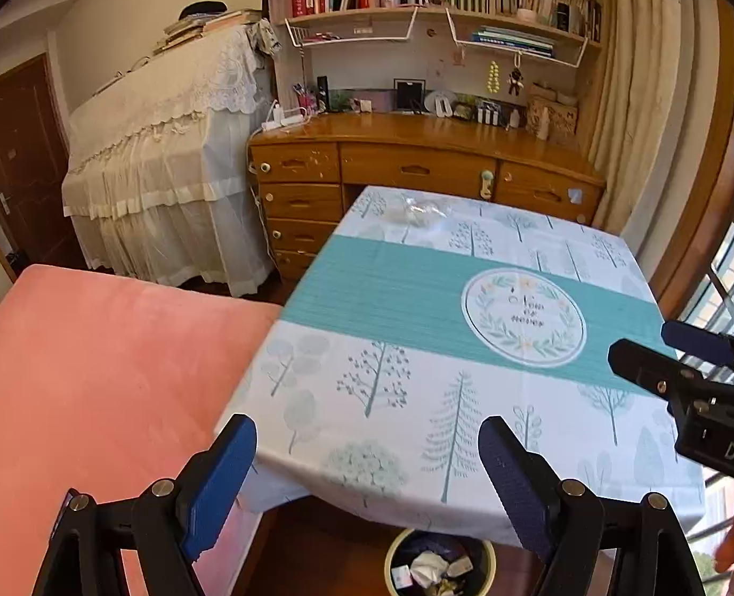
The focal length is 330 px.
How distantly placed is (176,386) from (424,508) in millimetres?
506

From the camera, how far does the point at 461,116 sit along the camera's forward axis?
3.825ft

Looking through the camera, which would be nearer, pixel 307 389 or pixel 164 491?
pixel 164 491

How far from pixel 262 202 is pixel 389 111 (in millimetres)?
657

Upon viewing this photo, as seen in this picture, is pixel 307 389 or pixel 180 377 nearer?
pixel 307 389

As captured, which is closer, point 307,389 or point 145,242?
point 307,389

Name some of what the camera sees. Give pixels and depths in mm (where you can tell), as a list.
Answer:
- round bin (438, 573): 536 mm
- pink bed (60, 397)
- lace-covered piano (167, 173)
- clear crumpled plastic wrapper (417, 211)
- table (406, 376): 392 mm

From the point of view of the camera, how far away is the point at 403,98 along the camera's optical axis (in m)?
1.20

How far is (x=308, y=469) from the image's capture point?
1.026 ft

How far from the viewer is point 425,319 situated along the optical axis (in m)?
0.46

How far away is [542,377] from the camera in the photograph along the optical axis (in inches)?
14.84

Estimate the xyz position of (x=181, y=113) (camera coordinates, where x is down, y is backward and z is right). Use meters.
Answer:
(-0.768, -1.014, -0.734)

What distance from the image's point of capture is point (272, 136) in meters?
1.05

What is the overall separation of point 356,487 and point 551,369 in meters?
0.29

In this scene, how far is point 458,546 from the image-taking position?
59.6 centimetres

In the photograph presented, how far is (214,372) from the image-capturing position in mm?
564

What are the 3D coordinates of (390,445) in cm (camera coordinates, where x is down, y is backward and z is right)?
(15.7, -32.7, 2.6)

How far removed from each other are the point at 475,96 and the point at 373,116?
17.16 inches
